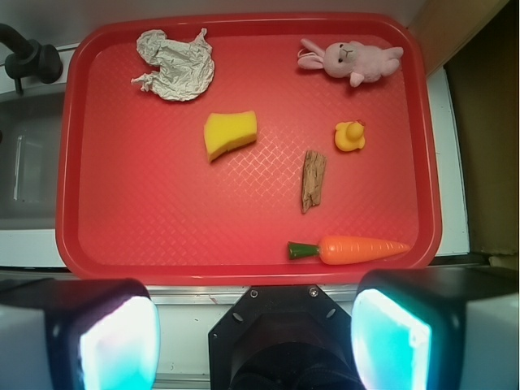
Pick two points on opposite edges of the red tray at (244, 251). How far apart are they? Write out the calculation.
True span ≈ 41.1 cm
Edges: (61, 151), (432, 147)
Apparent span = √((432 - 61)² + (151 - 147)²) = 371 px
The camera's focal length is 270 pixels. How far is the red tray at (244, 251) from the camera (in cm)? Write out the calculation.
Depth = focal length × true span / apparent span = 270 × 41.1 / 371 = 29.9 cm
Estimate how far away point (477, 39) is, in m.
0.26
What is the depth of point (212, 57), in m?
0.31
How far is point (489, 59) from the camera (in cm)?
24.4
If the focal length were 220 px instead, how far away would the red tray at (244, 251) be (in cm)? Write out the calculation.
Depth = focal length × true span / apparent span = 220 × 41.1 / 371 = 24.4 cm
